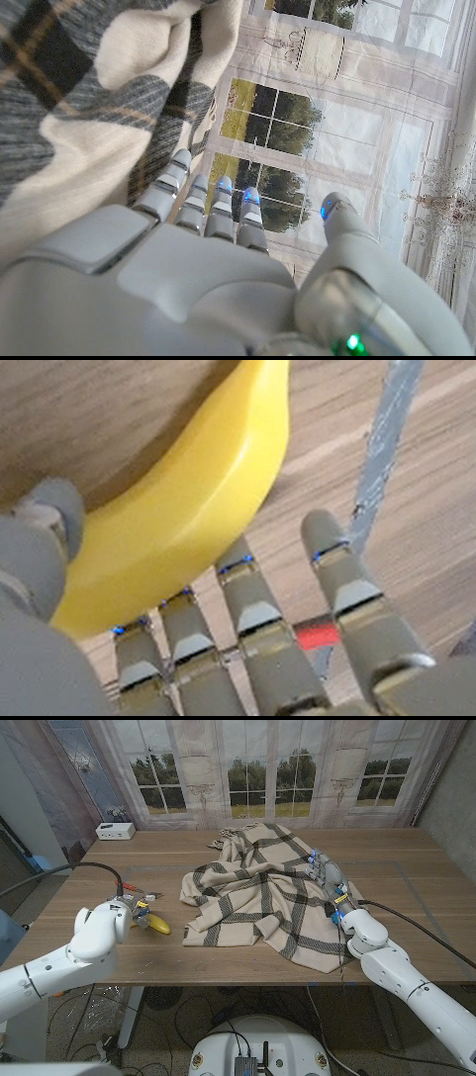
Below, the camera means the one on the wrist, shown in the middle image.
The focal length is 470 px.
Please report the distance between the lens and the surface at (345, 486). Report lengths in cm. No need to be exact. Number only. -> 24
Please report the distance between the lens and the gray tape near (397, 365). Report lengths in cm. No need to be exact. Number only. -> 20
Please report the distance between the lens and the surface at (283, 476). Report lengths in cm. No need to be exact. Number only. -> 21
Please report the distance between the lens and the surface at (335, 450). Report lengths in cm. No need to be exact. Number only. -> 22
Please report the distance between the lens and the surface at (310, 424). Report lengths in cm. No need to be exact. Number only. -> 20
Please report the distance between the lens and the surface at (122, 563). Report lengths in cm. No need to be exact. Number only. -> 13
